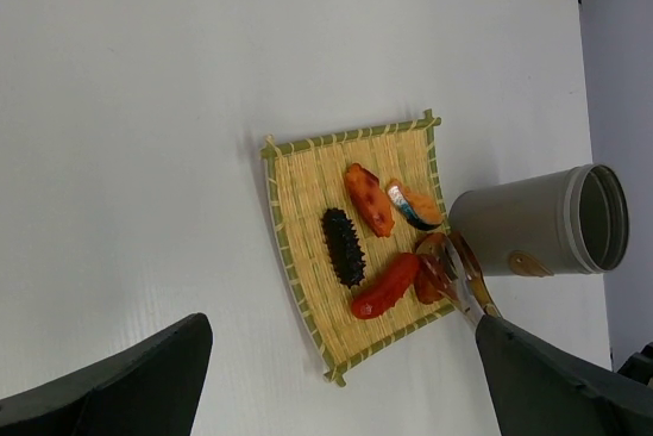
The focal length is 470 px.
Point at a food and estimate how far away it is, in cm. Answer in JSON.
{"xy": [370, 201], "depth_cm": 43.8}
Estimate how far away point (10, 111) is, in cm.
29.6
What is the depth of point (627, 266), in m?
0.796
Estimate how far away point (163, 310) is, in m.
0.348
